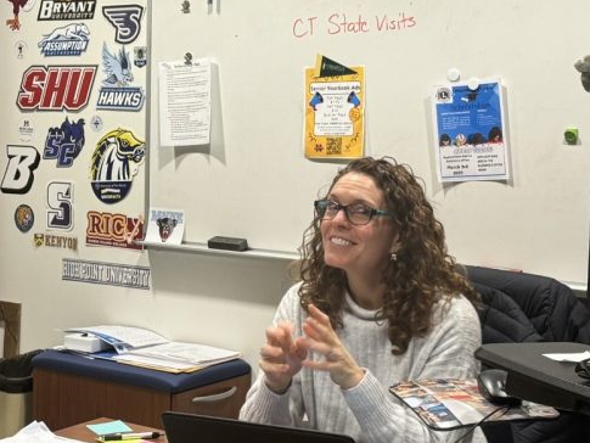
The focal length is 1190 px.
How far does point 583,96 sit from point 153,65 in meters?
1.51

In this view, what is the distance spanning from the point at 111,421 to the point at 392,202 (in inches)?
30.3

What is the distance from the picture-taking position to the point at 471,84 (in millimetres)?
3487

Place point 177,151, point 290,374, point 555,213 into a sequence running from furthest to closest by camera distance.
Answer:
point 177,151 → point 555,213 → point 290,374

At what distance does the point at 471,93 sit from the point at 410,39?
260mm

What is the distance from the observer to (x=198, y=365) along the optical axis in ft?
12.3

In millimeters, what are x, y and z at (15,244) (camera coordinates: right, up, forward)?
(-1076, -87, 4511)

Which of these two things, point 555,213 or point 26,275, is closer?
point 555,213

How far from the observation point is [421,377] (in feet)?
8.01

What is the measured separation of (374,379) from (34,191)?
2.56 metres

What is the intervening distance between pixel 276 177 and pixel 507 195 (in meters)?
0.78

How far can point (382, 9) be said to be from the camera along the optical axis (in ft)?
11.9

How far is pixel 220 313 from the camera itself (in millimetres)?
4028

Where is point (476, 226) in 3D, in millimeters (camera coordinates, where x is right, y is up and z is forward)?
(531, -15, 3528)

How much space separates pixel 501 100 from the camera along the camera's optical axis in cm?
345

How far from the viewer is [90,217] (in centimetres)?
430

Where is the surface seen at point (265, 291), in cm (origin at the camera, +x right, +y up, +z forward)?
(-10, -23, 392)

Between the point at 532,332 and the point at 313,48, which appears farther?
the point at 313,48

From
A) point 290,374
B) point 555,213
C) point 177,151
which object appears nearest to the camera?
point 290,374

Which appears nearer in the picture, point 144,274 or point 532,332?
point 532,332

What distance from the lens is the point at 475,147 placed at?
138 inches

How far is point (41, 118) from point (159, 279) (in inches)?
31.1

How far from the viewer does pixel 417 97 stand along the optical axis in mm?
3589
